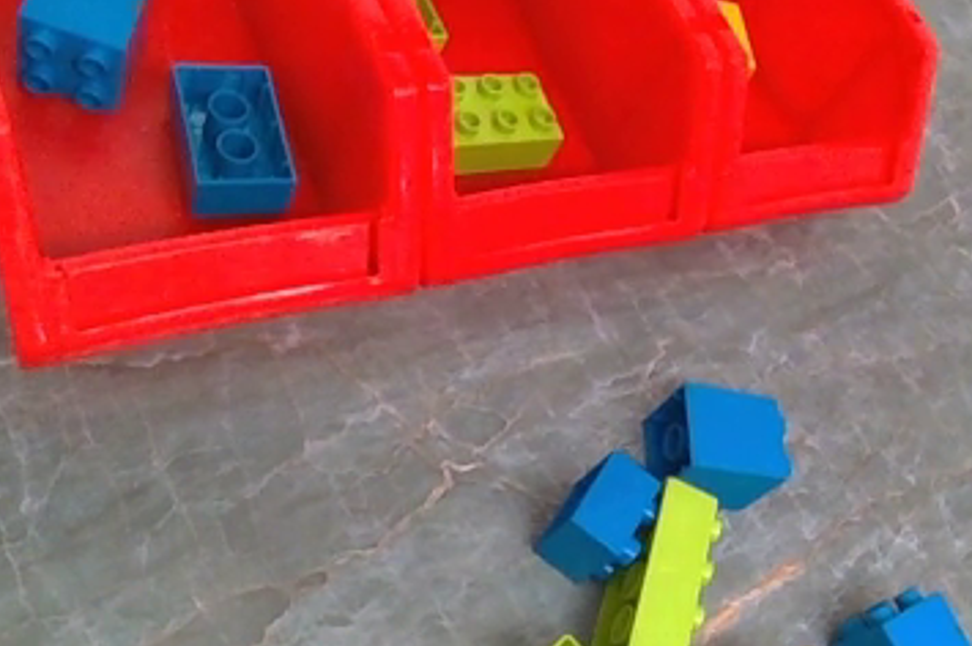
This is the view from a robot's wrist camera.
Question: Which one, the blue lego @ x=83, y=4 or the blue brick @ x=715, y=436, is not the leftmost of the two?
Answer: the blue brick

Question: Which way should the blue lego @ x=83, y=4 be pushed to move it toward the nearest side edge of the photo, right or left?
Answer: left

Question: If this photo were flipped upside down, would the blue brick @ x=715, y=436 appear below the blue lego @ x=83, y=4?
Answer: no

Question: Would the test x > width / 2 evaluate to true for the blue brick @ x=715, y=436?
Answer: yes

